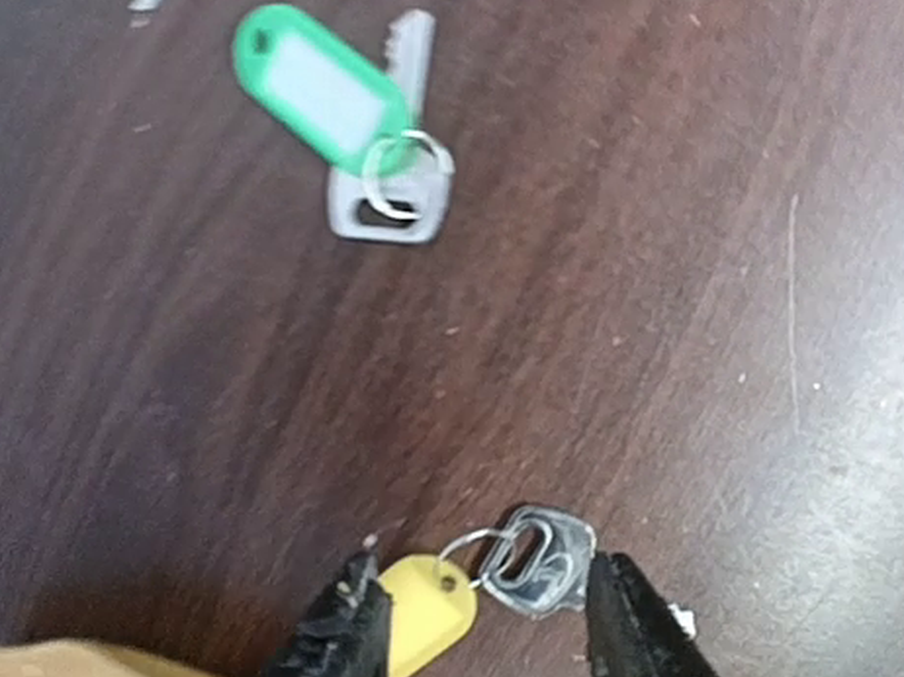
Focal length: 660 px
Quick question: if the gripper goes left, does it move away from the yellow tag at (435, 597)? (yes/no)
Answer:
no
Is a 0.89 centimeters forward movement of the gripper going to overshoot the yellow tag at (435, 597) with the fingertips? (yes/no)
Answer:
no
